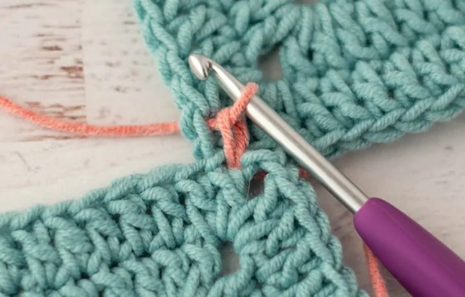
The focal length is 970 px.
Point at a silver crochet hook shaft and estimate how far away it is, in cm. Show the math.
Pixel: (284, 134)
Edges: (194, 53), (361, 204)
Size in the image = sqrt((361 - 194)**2 + (204 - 53)**2) = 225 px
Physical size ~ 5.1 cm
Distance = focal length * physical size / size in the image = 970 * 5.1 / 225 = 22.0 cm
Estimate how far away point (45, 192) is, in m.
0.225
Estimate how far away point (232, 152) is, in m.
0.223
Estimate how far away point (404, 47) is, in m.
0.236
